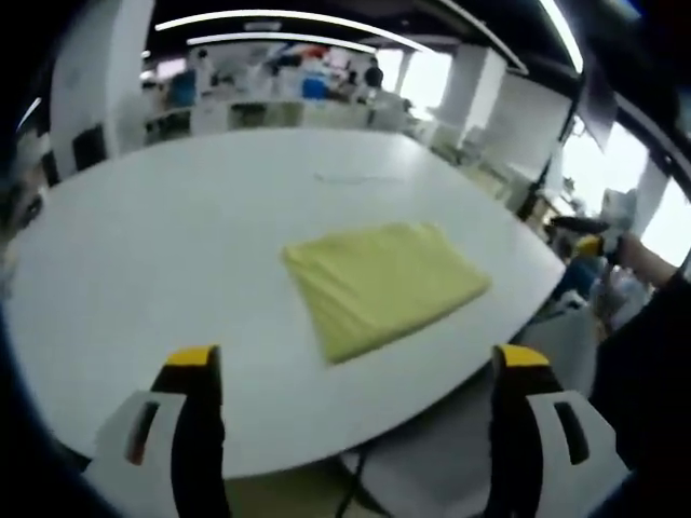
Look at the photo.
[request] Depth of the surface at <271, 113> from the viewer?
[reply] roughly 3772 millimeters
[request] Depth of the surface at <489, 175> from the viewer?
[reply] roughly 3977 millimeters
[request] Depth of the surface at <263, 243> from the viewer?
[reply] roughly 397 millimeters
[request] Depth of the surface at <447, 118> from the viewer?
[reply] roughly 3867 millimeters
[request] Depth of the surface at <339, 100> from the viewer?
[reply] roughly 2168 millimeters
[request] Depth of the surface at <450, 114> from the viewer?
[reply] roughly 3764 millimeters
